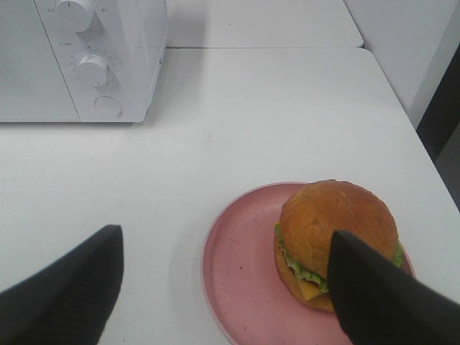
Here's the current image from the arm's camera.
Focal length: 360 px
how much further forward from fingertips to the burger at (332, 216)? Still 6.3 in.
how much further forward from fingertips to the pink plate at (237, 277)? Still 7.9 in.
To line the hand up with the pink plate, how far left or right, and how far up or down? Translate 0.5 in to the right and 6.8 in down.
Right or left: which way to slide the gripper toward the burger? Hmm, right.
